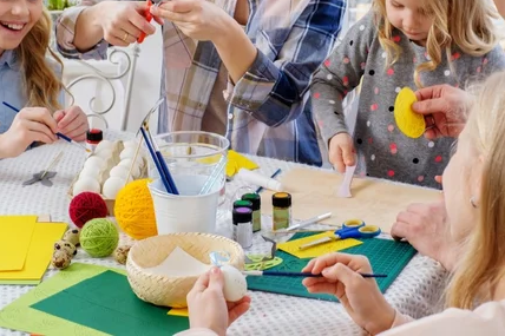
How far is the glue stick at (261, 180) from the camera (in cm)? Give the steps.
Opposite edges: (235, 174), (283, 187)
Real size: about 9.5 cm
Size in the image = sqrt((283 - 235)^2 + (187 - 174)^2) = 50 px
Focal length: about 830 px
Depth = focal length * real size / size in the image = 830 * 9.5 / 50 = 157.7 cm
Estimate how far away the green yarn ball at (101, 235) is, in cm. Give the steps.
Opposite edges: (78, 238), (119, 238)
Real size: about 6.2 cm
Size in the image = 119 - 78 = 41 px
Depth = focal length * real size / size in the image = 830 * 6.2 / 41 = 125.5 cm
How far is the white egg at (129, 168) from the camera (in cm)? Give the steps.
Opposite edges: (121, 160), (140, 174)
Real size: about 4.2 cm
Size in the image = sqrt((140 - 121)^2 + (174 - 160)^2) = 24 px
Depth = focal length * real size / size in the image = 830 * 4.2 / 24 = 145.2 cm
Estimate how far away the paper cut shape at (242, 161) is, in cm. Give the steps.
Opposite edges: (225, 167), (258, 167)
Real size: about 6.8 cm
Size in the image = 258 - 225 = 33 px
Depth = focal length * real size / size in the image = 830 * 6.8 / 33 = 171.0 cm
